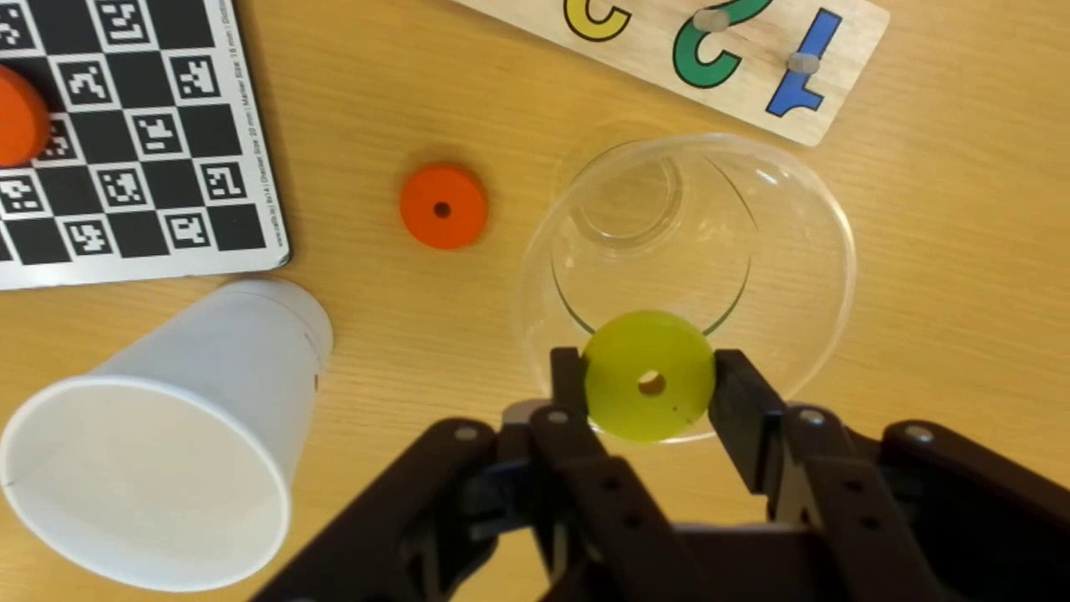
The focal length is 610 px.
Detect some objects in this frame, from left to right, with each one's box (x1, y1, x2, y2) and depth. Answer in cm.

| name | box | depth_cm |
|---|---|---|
| black and white checkerboard | [0, 0, 289, 289] | 24.4 |
| white cup | [0, 280, 333, 592] | 20.7 |
| orange disc | [400, 165, 488, 249] | 26.2 |
| wooden number puzzle | [455, 0, 890, 145] | 23.7 |
| clear plastic cup | [514, 134, 857, 397] | 27.9 |

